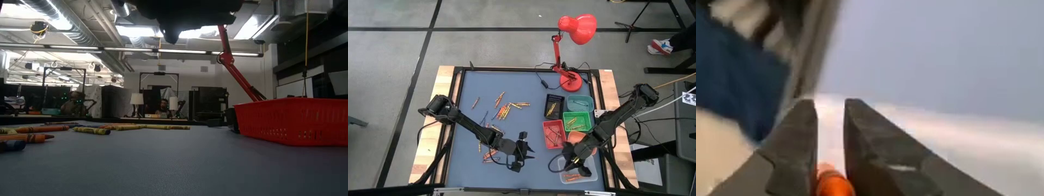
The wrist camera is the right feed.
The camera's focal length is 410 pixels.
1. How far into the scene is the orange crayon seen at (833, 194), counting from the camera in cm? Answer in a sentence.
The orange crayon seen at (833, 194) appears at a camera distance of 8.3 centimetres.
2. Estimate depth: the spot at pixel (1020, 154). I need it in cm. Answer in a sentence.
The camera sees the spot at pixel (1020, 154) at a depth of 18.1 centimetres.
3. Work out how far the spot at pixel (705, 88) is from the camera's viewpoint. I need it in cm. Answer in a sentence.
Looking through the camera, the spot at pixel (705, 88) is about 70.2 centimetres away.
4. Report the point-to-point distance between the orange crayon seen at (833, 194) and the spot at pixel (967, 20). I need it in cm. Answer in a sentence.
Going straight from the orange crayon seen at (833, 194) to the spot at pixel (967, 20) covers 18.5 centimetres.
